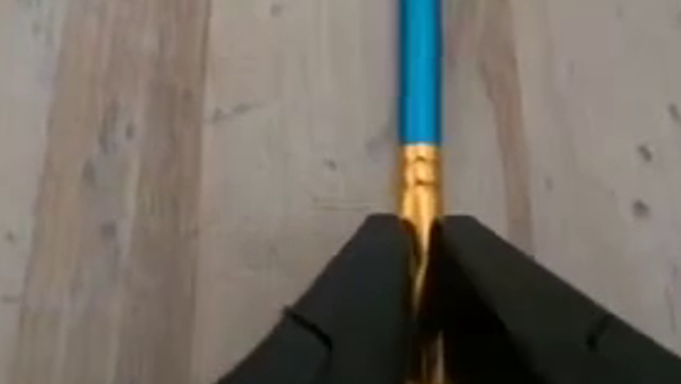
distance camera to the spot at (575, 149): 10.1 centimeters
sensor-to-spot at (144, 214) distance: 10.0 centimeters
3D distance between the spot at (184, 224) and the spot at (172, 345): 1.4 centimeters
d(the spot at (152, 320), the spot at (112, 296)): 0.6 centimeters
